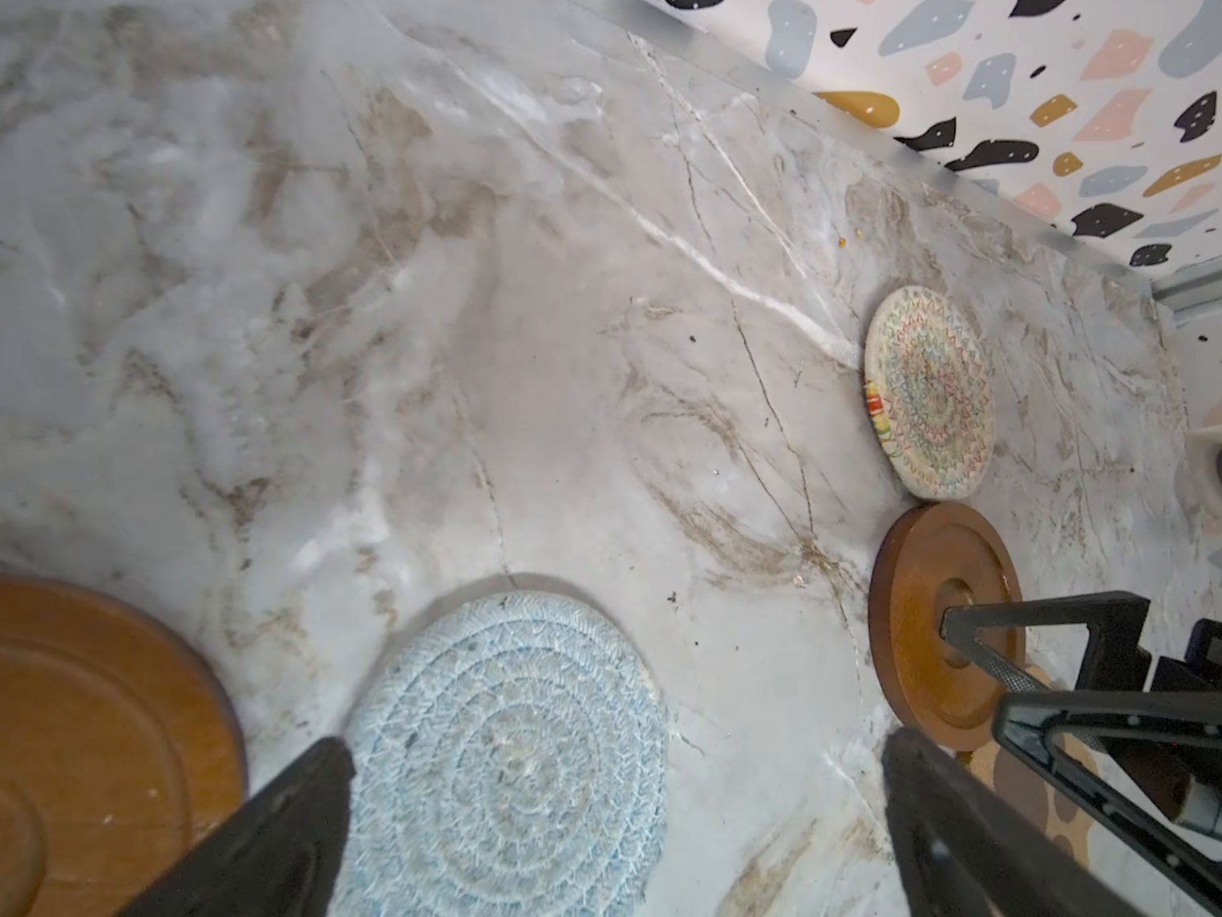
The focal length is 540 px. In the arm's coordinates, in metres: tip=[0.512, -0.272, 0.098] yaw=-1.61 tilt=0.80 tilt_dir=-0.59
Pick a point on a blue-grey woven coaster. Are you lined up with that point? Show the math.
Blue-grey woven coaster: pixel (507, 728)
Where the gripper would land, going straight down: (485, 695)
Gap right in the picture ≈ 0.007 m
Gap up in the picture ≈ -0.010 m
Picture right, in the arm's axes = (cos(yaw), sin(yaw)) = (cos(-1.61), sin(-1.61)) = (-0.039, -0.999)
Picture up, in the arm's axes = (-sin(yaw), cos(yaw)) = (0.999, -0.039)
Move = gap right × picture right + gap up × picture up = 0.007 × (-0.039, -0.999) + (-0.010) × (0.999, -0.039) = (-0.010, -0.007) m
Goal = tip + move = (0.512, -0.272) + (-0.010, -0.007) = (0.502, -0.279) m
Distance to move = √((-0.010)² + (-0.007)²) = 0.012 m
Lined up (within 0.02 m)? 0.012 < 0.02, so yes
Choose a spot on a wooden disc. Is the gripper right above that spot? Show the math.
Wooden disc: pixel (940, 564)
Where the gripper would land, going straight down: (485, 695)
Gap right in the picture ≈ 0.221 m
Gap up in the picture ≈ 0.037 m
Picture right, in the arm's axes = (cos(yaw), sin(yaw)) = (cos(-1.61), sin(-1.61)) = (-0.039, -0.999)
Picture up, in the arm's axes = (-sin(yaw), cos(yaw)) = (0.999, -0.039)
Move = gap right × picture right + gap up × picture up = 0.221 × (-0.039, -0.999) + 0.037 × (0.999, -0.039) = (0.028, -0.222) m
Goal = tip + move = (0.512, -0.272) + (0.028, -0.222) = (0.540, -0.494) m
Distance to move = √(0.028² + (-0.222)²) = 0.224 m
Lined up (within 0.02 m)? 0.224 ≥ 0.02, so no
